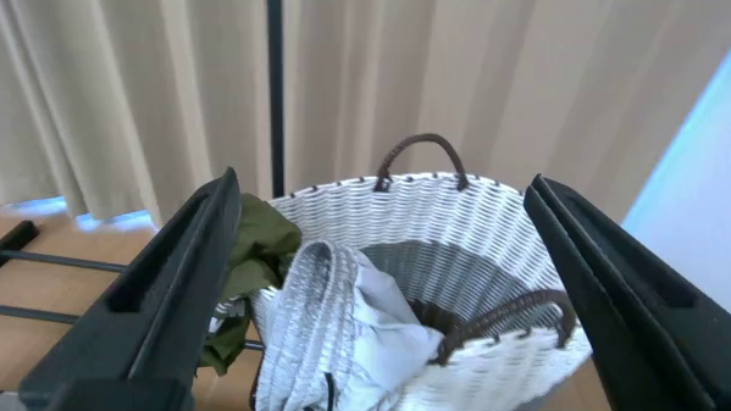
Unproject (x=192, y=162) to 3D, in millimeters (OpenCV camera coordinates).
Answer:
(-425, -105, 964)

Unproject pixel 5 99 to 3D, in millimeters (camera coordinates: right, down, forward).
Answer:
(-798, -236, 855)

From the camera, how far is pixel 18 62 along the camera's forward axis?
819 mm

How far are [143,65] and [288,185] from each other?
0.401m

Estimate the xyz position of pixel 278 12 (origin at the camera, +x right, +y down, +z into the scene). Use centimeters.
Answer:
(-13.1, -29.1, 59.6)

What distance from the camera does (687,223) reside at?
70.6 cm

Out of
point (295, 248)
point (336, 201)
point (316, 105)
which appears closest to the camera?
point (295, 248)

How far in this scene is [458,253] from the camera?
0.676m

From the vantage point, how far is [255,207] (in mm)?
433

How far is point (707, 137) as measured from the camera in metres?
0.688

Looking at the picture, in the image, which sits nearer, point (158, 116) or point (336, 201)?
point (336, 201)

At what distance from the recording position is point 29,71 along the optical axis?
83.7 cm

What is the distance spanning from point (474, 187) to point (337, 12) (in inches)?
16.40

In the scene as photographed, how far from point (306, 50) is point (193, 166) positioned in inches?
16.46

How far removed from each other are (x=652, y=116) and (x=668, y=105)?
29 mm

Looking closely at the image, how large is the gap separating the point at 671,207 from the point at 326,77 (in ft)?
2.308

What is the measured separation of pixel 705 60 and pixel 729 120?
0.387ft

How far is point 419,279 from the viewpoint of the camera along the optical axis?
28.47 inches

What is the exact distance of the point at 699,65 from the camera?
0.697 meters

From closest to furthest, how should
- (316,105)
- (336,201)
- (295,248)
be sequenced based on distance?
1. (295,248)
2. (336,201)
3. (316,105)

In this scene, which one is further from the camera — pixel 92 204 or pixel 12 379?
pixel 92 204

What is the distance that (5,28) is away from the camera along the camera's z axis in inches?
30.72
